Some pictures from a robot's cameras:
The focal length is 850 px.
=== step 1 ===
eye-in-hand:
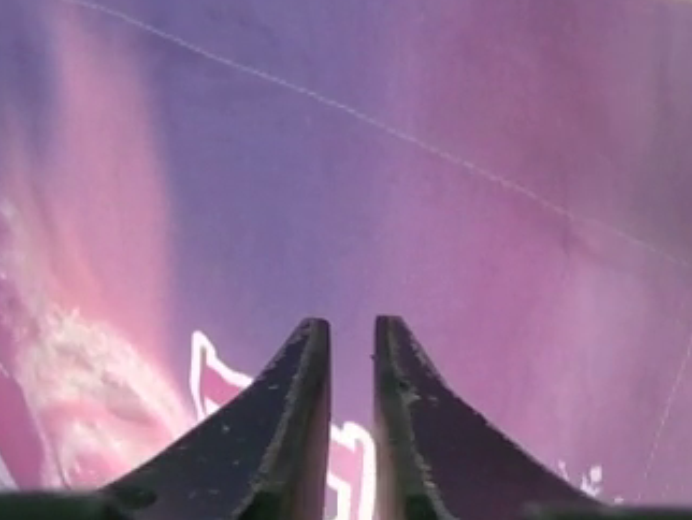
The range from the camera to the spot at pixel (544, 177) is 167 mm.
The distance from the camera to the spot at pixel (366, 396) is 234 mm.
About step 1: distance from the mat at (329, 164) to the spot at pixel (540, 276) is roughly 61 mm
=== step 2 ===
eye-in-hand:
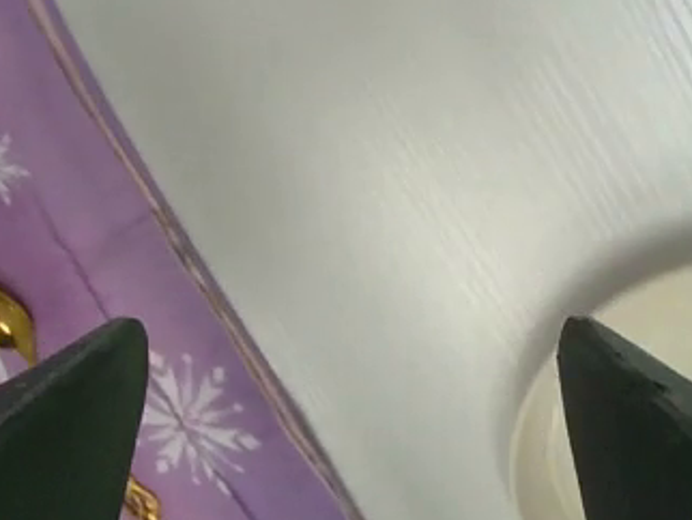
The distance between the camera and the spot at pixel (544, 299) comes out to 357 mm.
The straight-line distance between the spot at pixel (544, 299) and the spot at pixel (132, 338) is 246 mm.
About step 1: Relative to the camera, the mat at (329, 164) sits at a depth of 209 mm.
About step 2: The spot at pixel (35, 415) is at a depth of 101 mm.
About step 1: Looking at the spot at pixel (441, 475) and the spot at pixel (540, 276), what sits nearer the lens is the spot at pixel (441, 475).
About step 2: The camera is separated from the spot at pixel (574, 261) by 348 mm.
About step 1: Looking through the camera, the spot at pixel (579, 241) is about 168 mm away.
